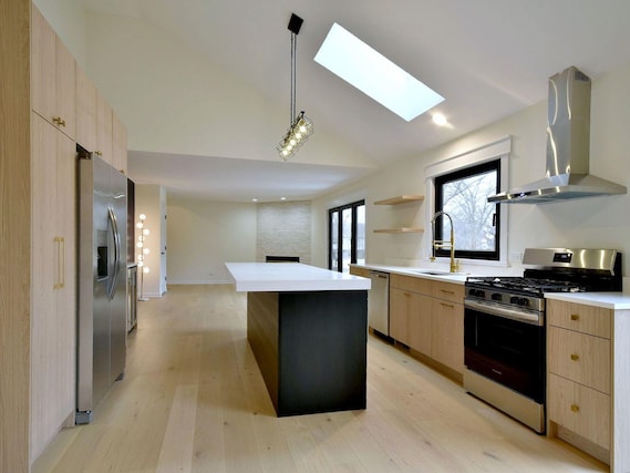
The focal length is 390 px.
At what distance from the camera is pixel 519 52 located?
2.76 m

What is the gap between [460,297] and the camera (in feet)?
10.3

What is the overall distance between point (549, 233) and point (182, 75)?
4458 millimetres

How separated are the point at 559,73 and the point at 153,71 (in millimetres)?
4350

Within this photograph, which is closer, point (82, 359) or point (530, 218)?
point (82, 359)

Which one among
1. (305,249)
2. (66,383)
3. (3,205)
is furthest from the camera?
(305,249)

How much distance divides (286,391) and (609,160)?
262 centimetres

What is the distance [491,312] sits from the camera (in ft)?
8.97

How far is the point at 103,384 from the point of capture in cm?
267

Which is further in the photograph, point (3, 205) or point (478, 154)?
point (478, 154)

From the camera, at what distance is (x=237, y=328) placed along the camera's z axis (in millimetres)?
5099

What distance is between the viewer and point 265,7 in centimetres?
370

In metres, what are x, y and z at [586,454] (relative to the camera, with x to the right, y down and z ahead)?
(1.51, 1.21, 2.14)

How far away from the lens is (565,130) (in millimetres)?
2652

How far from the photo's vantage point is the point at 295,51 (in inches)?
161

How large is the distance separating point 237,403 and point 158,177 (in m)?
5.03

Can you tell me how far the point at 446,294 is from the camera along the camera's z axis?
10.8 ft

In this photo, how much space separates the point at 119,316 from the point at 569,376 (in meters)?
3.08

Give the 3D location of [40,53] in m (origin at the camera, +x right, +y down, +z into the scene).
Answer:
(-1.35, -0.90, 1.90)

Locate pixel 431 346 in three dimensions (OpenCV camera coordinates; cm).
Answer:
(106, 100, 352)

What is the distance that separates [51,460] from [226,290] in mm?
6922

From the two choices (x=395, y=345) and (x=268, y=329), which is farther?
(x=395, y=345)

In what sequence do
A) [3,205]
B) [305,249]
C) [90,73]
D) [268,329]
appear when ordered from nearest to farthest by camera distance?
1. [3,205]
2. [268,329]
3. [90,73]
4. [305,249]
